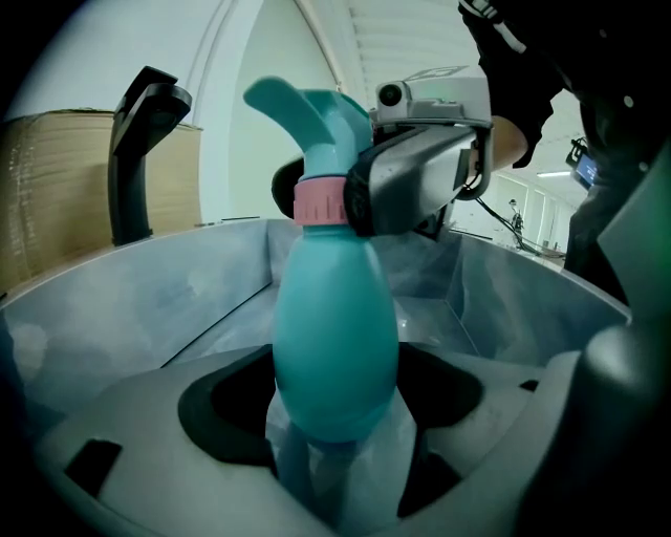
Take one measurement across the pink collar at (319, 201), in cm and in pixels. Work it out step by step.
Physical size: about 1.8 cm
Opposite edges: (319, 177), (320, 225)
Size in the image = sqrt((320 - 319)^2 + (225 - 177)^2) = 48 px
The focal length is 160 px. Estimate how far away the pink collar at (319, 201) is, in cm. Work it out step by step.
Distance from the camera = focal length * physical size / size in the image = 160 * 1.8 / 48 = 6.0 cm
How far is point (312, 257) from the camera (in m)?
0.058
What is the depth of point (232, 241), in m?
0.214
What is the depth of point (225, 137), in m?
0.264
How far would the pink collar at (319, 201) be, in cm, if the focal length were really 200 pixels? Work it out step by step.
Distance from the camera = focal length * physical size / size in the image = 200 * 1.8 / 48 = 7.5 cm
